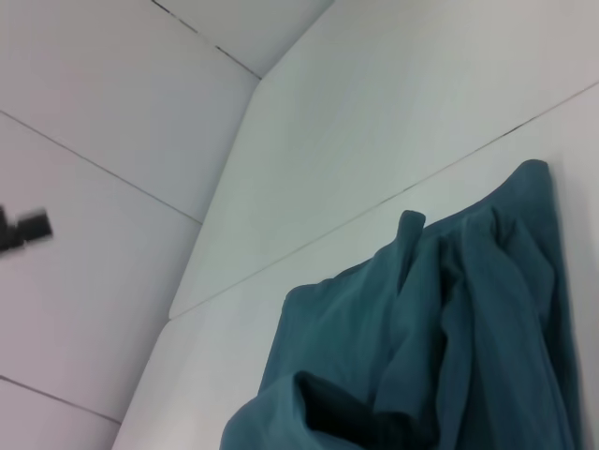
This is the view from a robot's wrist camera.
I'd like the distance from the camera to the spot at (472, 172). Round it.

17 inches.

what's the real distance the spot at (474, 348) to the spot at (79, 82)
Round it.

36 inches.

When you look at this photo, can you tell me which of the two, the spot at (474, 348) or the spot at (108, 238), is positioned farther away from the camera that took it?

The spot at (108, 238).

